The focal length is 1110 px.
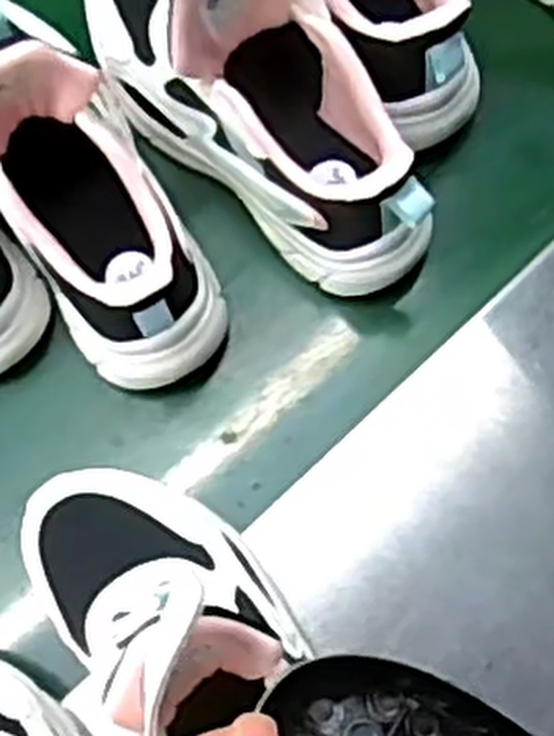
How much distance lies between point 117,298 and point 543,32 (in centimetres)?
31.3

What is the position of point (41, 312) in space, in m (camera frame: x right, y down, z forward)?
(-0.124, -0.029, 0.600)

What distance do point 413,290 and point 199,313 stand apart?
0.127 meters

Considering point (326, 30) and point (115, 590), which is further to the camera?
point (326, 30)

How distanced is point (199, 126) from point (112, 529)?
217 millimetres

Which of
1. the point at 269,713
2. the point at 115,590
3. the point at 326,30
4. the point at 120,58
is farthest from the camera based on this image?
the point at 120,58

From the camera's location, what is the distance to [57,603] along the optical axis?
0.508 metres

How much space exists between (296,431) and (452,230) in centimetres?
14.9

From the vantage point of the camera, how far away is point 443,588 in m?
0.556

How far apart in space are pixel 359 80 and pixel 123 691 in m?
0.311

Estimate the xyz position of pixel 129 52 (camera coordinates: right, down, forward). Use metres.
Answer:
(-0.079, -0.169, 0.621)

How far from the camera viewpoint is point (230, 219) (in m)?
0.632

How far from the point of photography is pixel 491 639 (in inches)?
21.66

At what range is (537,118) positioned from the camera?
0.642 meters

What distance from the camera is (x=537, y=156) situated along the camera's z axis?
63.9 cm

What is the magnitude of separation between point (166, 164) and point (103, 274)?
8.2cm

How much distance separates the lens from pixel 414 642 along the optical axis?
55.0 cm

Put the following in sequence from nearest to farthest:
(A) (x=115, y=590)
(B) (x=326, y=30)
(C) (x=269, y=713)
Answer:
(C) (x=269, y=713) → (A) (x=115, y=590) → (B) (x=326, y=30)

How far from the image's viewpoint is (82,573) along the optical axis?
514mm

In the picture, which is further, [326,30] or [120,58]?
[120,58]

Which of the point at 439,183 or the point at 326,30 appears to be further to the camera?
the point at 439,183

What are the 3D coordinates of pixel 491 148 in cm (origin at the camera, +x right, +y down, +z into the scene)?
(12.4, -12.5, 64.4)

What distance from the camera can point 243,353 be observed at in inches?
24.36
